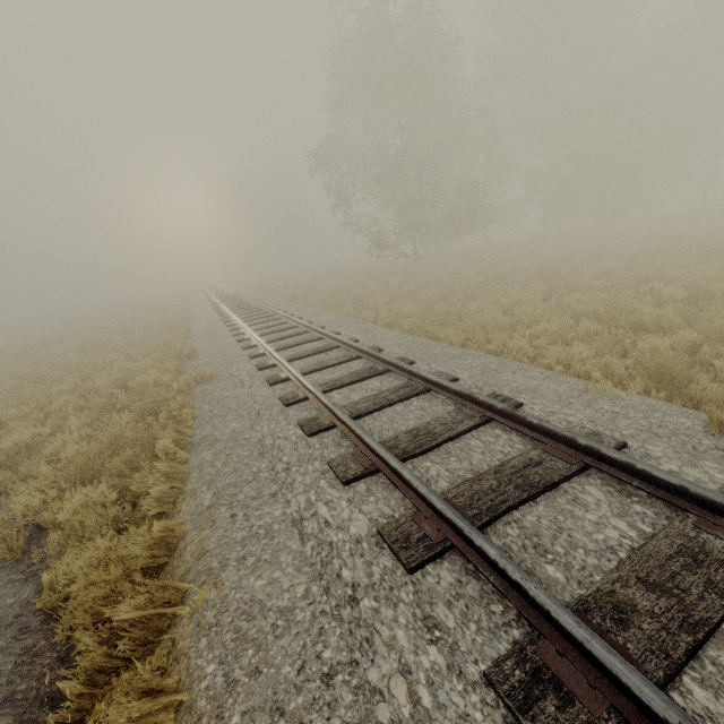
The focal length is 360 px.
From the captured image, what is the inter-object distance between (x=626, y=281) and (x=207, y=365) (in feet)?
40.2

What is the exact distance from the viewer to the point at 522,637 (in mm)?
2090

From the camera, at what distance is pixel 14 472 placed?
6.84 m

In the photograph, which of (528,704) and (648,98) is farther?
(648,98)

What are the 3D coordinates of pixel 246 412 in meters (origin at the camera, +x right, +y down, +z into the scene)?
(-2.02, 0.88, 6.31)

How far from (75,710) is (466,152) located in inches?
1292

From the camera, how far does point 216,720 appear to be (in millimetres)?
2125

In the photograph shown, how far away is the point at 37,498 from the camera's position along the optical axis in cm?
474

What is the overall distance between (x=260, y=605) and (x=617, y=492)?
298cm

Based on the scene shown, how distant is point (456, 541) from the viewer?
2705 millimetres

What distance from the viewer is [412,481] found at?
3.20 metres

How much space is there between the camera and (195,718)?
2182 mm

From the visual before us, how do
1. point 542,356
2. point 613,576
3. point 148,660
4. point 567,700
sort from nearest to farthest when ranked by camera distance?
point 567,700 < point 613,576 < point 148,660 < point 542,356

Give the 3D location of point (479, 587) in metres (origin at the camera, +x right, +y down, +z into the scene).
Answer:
(0.78, 1.51, 2.42)

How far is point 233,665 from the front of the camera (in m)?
2.38

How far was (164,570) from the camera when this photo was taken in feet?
12.0

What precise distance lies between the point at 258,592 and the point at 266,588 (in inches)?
2.5

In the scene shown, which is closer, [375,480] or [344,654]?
[344,654]

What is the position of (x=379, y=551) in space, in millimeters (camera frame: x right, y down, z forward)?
(137, 1485, 2838)

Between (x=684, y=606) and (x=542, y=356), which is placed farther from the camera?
(x=542, y=356)

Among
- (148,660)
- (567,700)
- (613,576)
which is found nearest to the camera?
(567,700)
